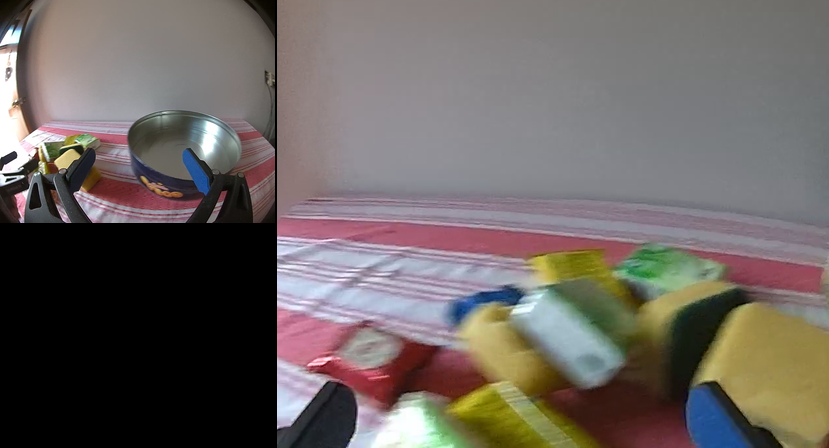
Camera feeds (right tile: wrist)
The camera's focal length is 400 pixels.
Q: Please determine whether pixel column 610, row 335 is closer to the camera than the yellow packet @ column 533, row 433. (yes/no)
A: No
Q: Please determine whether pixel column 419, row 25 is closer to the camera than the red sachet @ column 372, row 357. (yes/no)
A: No
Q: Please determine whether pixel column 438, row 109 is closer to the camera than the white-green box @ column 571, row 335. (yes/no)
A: No
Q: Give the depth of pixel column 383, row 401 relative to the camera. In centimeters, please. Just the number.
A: 17.9
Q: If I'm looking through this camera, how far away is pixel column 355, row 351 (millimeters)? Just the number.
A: 193
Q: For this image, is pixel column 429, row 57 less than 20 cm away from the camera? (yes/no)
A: No
